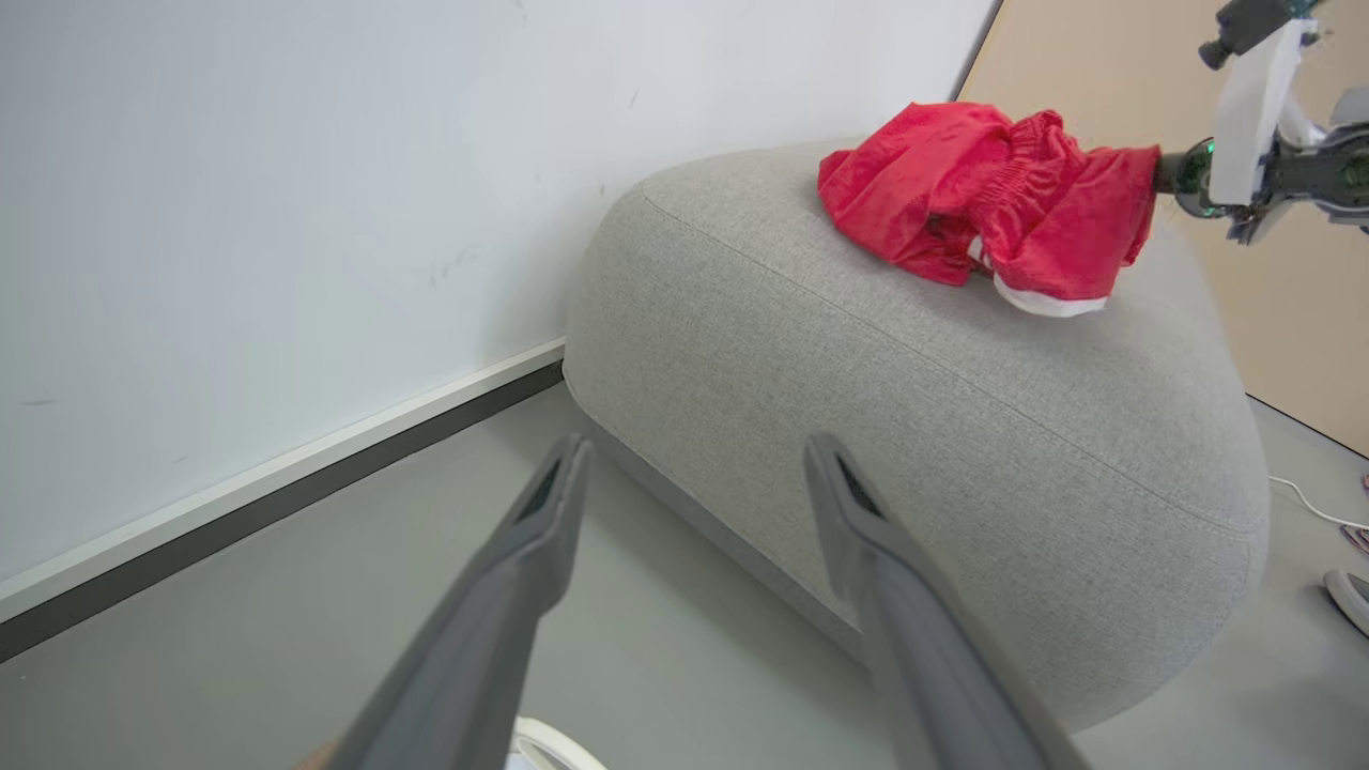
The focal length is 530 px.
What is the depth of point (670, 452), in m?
0.476
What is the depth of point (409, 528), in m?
0.487
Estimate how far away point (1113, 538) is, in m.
0.286
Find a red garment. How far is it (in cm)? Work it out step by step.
Pixel: (963, 180)
Edges: (852, 150), (1142, 243)
Size in pixels = sqrt((1142 - 852)^2 + (243 - 150)^2) = 305 px
Actual size: about 20.0 cm
Depth = focal length * actual size / size in pixels = 530 * 20.0 / 305 = 34.8 cm
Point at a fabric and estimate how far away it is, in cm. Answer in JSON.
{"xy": [1052, 440], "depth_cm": 30.2}
